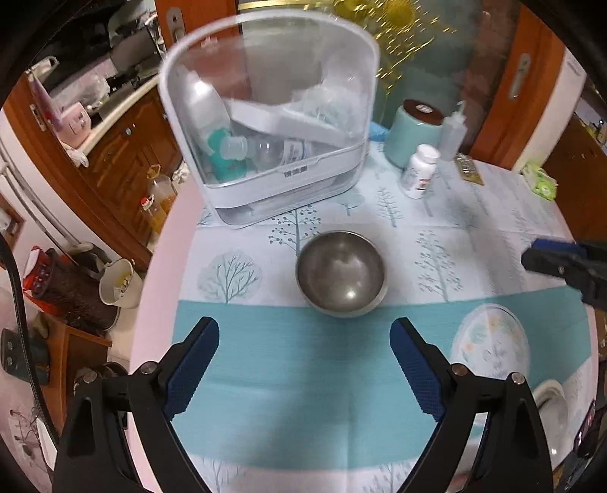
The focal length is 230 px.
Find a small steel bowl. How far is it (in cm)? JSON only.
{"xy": [340, 271], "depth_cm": 30.4}
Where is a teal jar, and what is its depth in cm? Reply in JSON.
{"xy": [418, 122], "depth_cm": 33.5}
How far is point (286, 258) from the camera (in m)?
0.345
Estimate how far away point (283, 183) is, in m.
0.296
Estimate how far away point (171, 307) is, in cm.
30.9
